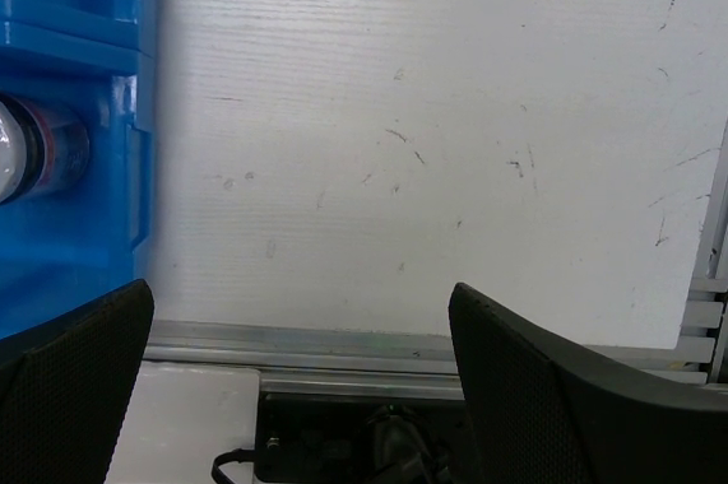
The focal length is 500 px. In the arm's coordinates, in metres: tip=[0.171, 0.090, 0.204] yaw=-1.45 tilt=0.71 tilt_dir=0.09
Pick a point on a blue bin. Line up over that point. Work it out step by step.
Blue bin: pixel (7, 268)
Spot straight below the gripper: (303, 212)
Error right in the picture ≈ -0.194 m
Error up in the picture ≈ -0.036 m
Picture right, in the arm's axes = (cos(yaw), sin(yaw)) = (cos(-1.45), sin(-1.45)) = (0.121, -0.993)
Picture up, in the arm's axes = (-sin(yaw), cos(yaw)) = (0.993, 0.121)
Move = error right * picture right + error up * picture up = -0.194 * (0.121, -0.993) + (-0.036) * (0.993, 0.121) = (-0.059, 0.188) m
Target = tip + move = (0.171, 0.090) + (-0.059, 0.188) = (0.112, 0.278) m
Distance to move = sqrt((-0.059)^2 + 0.188^2) = 0.197 m
Lined up to begin with (within 0.02 m)? 0.197 >= 0.02, so no
